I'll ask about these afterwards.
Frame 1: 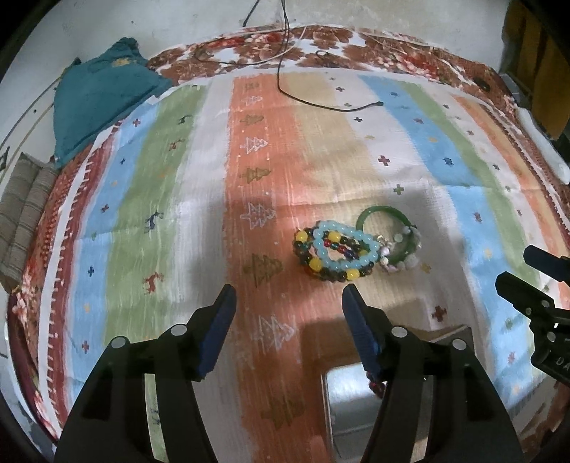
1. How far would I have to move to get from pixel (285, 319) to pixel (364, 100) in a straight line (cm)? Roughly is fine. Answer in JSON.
{"result_cm": 43}
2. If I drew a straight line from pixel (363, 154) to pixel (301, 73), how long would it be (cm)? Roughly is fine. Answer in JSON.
{"result_cm": 31}
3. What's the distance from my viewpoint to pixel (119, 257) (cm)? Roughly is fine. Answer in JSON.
{"result_cm": 23}
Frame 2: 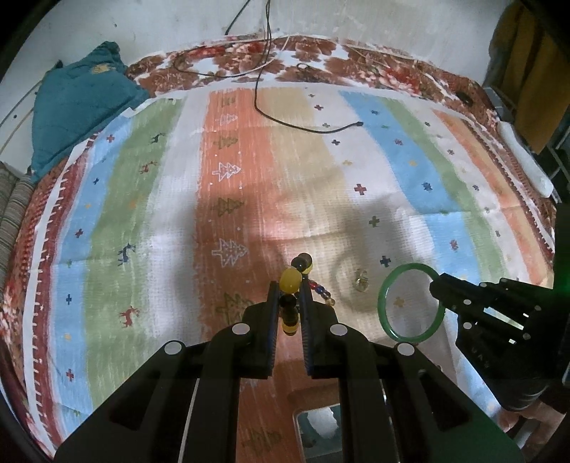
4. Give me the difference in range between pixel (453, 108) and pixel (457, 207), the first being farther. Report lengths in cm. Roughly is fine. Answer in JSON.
{"result_cm": 25}
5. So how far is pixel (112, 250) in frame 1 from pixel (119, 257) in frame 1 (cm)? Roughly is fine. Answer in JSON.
{"result_cm": 2}
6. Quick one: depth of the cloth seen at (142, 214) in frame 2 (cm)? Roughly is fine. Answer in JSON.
{"result_cm": 26}
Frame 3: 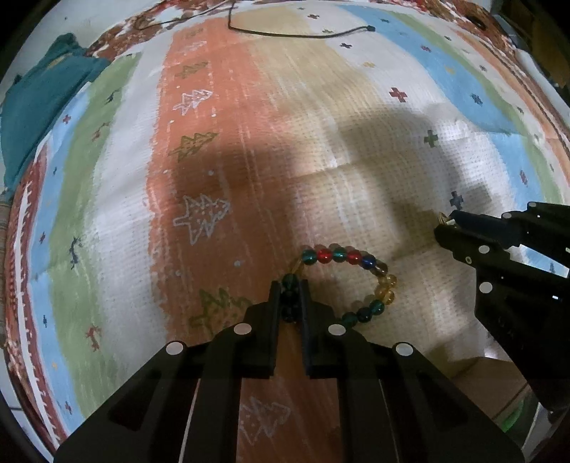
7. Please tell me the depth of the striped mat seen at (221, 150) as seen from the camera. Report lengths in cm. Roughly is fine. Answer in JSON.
{"result_cm": 15}
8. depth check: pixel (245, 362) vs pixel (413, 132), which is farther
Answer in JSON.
{"result": "pixel (413, 132)"}
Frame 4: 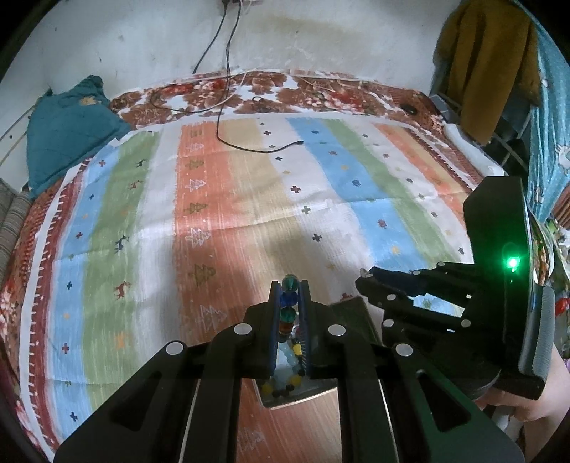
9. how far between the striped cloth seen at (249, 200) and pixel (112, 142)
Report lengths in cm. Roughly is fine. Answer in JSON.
{"result_cm": 50}
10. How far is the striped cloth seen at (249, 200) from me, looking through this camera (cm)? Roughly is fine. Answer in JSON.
{"result_cm": 39}
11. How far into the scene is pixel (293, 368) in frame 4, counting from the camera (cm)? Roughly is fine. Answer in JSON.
{"result_cm": 23}
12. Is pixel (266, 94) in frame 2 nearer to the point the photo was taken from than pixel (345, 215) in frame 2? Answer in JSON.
{"result": false}
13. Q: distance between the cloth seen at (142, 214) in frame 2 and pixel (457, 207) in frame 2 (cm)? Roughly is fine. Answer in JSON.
{"result_cm": 52}
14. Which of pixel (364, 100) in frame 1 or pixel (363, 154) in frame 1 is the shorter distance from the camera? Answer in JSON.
{"result": "pixel (363, 154) in frame 1"}
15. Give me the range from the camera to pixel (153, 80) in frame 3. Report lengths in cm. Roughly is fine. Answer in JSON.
{"result_cm": 19}
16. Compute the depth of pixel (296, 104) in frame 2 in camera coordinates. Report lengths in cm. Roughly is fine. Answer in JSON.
{"result_cm": 41}
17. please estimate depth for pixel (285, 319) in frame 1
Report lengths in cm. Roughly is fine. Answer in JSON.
{"result_cm": 20}
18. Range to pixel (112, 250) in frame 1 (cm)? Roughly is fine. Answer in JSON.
{"result_cm": 24}
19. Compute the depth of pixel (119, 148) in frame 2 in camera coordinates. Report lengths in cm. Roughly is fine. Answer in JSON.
{"result_cm": 32}
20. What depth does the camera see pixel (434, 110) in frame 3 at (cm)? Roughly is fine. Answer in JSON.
{"result_cm": 15}
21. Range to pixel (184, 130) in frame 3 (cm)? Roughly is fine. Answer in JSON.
{"result_cm": 16}
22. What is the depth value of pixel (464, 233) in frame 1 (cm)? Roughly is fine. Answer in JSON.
{"result_cm": 24}
